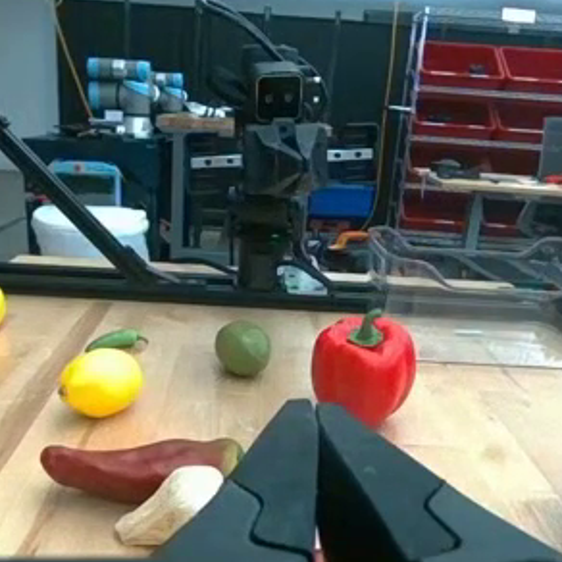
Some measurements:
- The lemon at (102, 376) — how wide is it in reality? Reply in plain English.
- About 5.9 centimeters.
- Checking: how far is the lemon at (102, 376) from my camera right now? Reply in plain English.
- The depth is 46.8 centimeters.
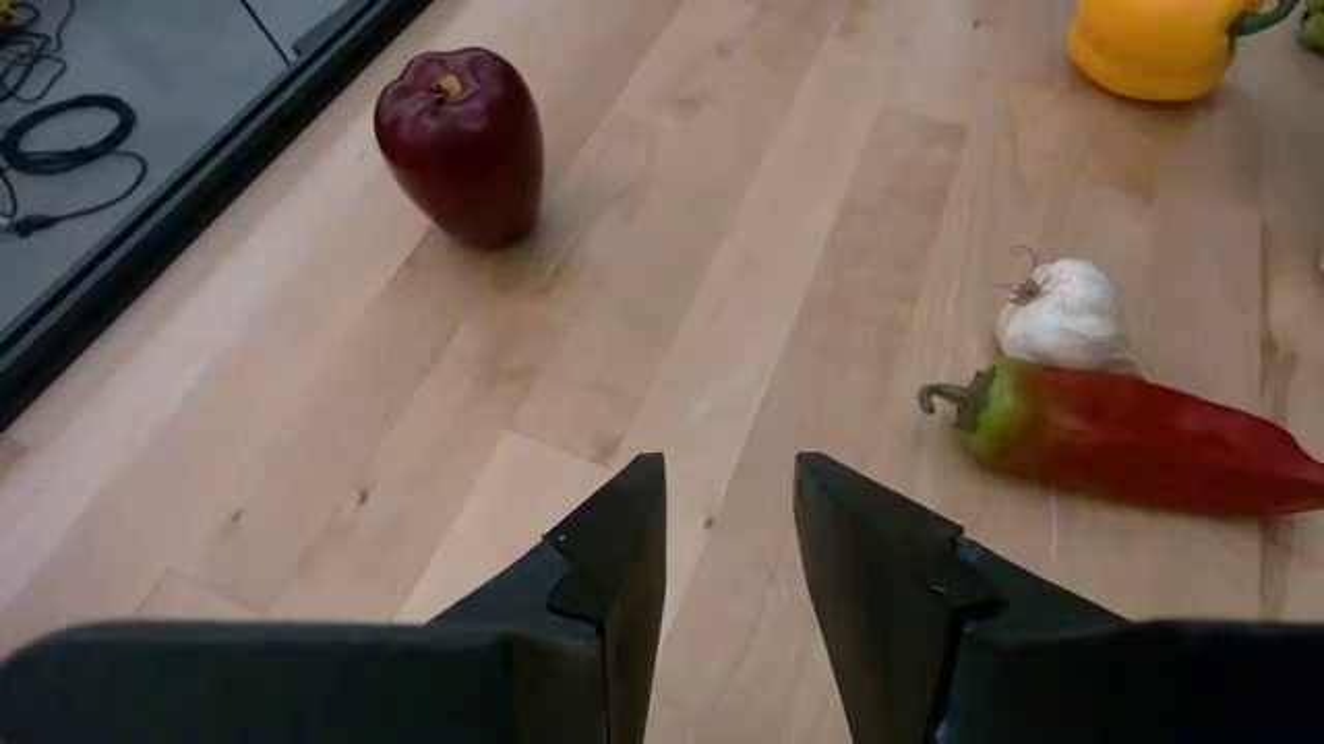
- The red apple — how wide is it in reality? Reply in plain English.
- About 6.4 centimeters.
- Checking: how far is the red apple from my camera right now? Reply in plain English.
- The depth is 26.6 centimeters.
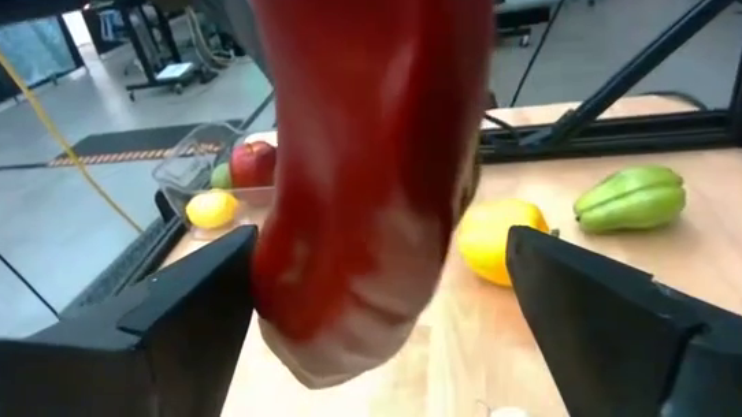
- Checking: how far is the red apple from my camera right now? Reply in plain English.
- The depth is 60.7 centimeters.
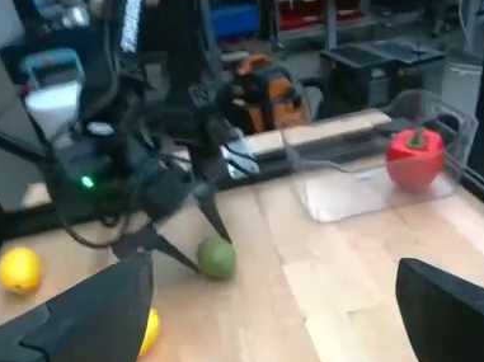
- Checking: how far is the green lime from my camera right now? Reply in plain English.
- The depth is 51.9 centimeters.
